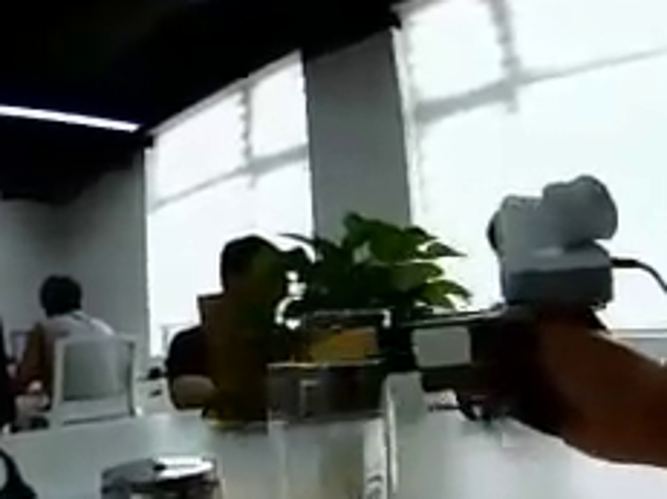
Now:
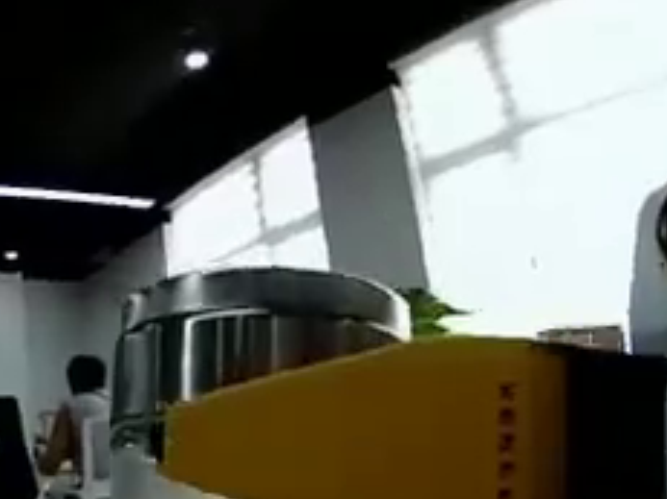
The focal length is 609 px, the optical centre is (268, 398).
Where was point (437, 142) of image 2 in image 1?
[434, 87]
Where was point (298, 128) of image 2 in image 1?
[292, 62]
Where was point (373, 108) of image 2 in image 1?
[372, 48]
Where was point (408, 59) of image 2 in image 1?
[412, 2]
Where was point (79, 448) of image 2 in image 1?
[50, 369]
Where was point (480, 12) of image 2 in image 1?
out of view
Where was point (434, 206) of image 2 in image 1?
[426, 150]
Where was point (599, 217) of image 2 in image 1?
hidden
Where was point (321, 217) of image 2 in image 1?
[308, 152]
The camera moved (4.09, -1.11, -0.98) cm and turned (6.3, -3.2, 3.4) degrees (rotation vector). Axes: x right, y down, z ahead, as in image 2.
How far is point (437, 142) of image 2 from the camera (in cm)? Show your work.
In image 1: (434, 87)
Lens distortion: too large to triangulate
Depth ~ 269.8 cm
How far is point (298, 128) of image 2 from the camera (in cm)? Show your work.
In image 1: (292, 62)
Lens distortion: too large to triangulate
Depth ~ 331.9 cm
